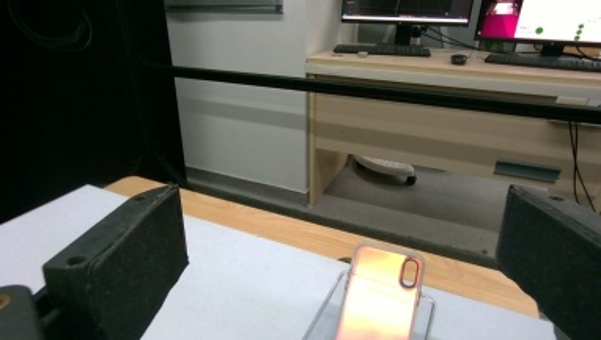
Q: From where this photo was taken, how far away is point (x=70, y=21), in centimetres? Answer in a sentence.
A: Seen from the camera, point (x=70, y=21) lies at a depth of 136.8 centimetres.
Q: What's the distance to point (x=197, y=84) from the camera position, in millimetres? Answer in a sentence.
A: In this image, the depth of point (x=197, y=84) is roughly 1783 millimetres.
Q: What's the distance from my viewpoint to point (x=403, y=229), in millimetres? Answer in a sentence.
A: Point (x=403, y=229) is at a depth of 1625 millimetres.
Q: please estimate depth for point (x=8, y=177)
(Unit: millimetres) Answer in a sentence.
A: Point (x=8, y=177) is at a depth of 1296 millimetres.
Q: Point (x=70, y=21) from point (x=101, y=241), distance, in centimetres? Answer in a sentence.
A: As the crow flies, point (x=70, y=21) to point (x=101, y=241) is 167.6 centimetres.
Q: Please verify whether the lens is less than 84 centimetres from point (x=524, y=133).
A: no
